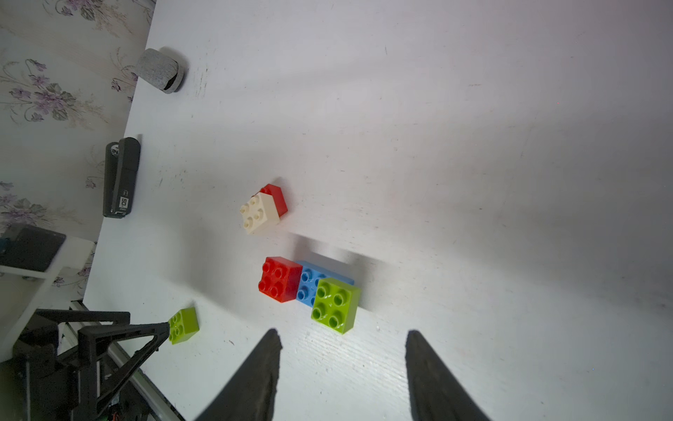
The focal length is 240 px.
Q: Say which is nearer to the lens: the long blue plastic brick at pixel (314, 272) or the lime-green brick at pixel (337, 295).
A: Weighing the long blue plastic brick at pixel (314, 272) against the lime-green brick at pixel (337, 295) for camera distance, the nearer is the lime-green brick.
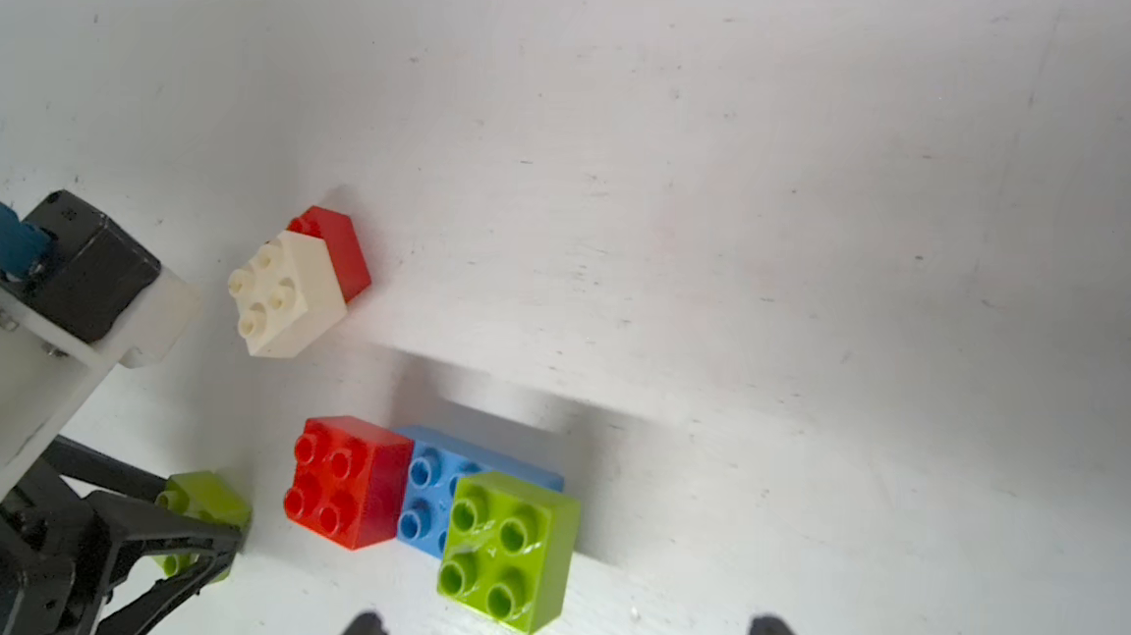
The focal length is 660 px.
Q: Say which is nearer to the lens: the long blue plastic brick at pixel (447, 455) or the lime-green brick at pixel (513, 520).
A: Weighing the long blue plastic brick at pixel (447, 455) against the lime-green brick at pixel (513, 520) for camera distance, the nearer is the lime-green brick.
